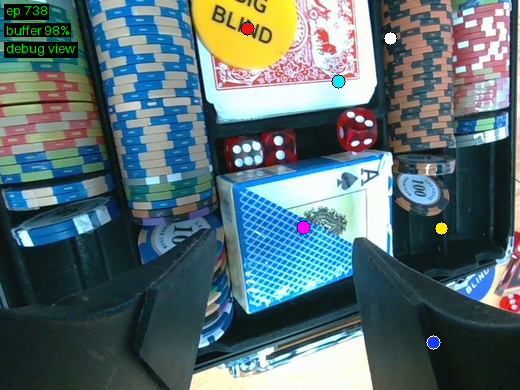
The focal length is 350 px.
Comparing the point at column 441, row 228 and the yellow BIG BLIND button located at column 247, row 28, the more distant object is the point at column 441, row 228.
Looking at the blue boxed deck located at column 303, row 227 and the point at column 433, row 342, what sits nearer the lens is the point at column 433, row 342.
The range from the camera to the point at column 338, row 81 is 7.1 in.
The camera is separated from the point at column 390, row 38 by 7.3 in.
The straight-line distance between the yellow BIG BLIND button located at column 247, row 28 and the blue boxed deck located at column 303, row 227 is 3.8 in.
